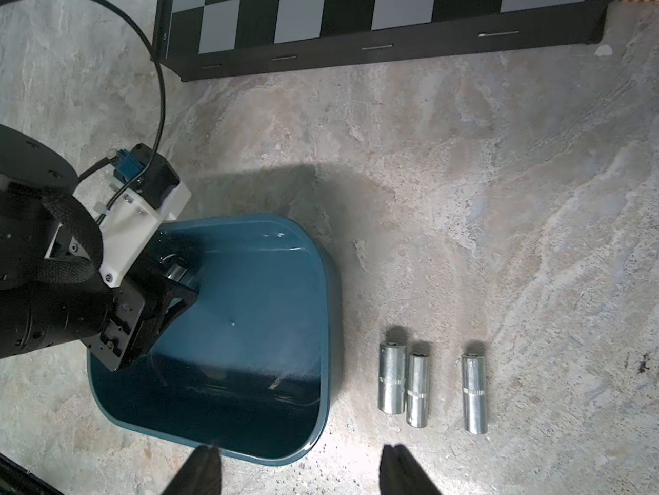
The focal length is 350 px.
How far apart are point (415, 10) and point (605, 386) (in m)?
0.251

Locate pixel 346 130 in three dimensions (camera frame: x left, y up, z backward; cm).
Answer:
(-1.2, 8.7, -28.6)

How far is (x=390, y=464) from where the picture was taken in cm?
9.0

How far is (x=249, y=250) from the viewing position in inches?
12.11

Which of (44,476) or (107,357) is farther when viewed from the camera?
(44,476)

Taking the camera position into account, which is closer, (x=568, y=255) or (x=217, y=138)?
(x=568, y=255)

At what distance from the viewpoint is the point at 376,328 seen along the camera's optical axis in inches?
10.72

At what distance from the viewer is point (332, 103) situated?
0.291 metres

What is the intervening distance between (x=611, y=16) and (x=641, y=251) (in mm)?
134

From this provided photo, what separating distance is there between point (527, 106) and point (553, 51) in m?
0.034

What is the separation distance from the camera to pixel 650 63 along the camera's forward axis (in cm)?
22.8

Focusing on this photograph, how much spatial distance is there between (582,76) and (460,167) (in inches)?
3.23

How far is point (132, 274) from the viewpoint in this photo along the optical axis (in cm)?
25.2

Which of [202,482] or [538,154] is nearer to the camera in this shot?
[202,482]

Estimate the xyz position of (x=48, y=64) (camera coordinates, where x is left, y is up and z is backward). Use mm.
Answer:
(371, 225, -429)

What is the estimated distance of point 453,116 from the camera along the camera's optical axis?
0.857 ft

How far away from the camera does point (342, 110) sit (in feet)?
0.945

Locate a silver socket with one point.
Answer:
(176, 271)
